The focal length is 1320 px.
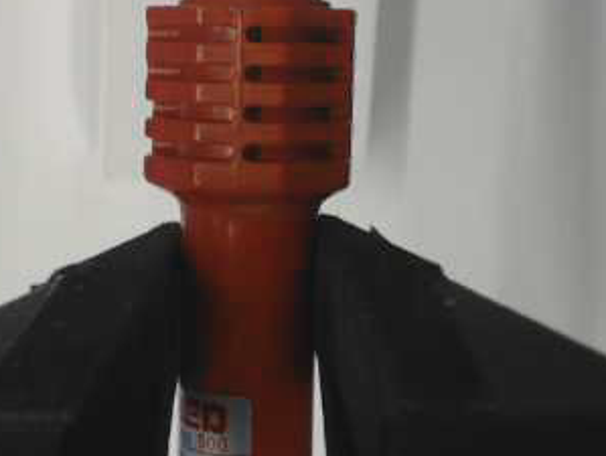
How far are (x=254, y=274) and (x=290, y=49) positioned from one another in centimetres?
2.7

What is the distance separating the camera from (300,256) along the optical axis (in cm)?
15.5

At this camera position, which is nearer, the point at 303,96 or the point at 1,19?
the point at 303,96

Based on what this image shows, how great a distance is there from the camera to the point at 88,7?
0.282 metres

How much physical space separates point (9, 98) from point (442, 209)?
103 millimetres

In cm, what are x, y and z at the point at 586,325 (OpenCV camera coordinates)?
(6.9, 2.4, 32.6)

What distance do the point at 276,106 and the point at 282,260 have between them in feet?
0.062

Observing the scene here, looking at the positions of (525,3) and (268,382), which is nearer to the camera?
(268,382)

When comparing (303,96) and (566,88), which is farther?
(566,88)

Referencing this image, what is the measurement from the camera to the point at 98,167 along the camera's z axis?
0.293m

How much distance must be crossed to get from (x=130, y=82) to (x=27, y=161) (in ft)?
0.097

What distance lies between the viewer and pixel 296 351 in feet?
0.513

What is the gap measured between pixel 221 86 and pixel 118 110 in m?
0.144

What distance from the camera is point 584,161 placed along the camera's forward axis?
0.315 metres

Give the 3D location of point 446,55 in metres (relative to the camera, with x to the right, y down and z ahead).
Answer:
(0.033, -0.039, 0.301)

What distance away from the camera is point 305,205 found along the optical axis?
154 millimetres

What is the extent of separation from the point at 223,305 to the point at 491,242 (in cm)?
17.0

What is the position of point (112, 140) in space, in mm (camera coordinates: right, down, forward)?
(-42, -19, 291)

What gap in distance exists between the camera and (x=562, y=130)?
312mm

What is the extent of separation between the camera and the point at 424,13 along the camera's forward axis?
29.8cm

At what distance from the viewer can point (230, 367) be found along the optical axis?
155 millimetres
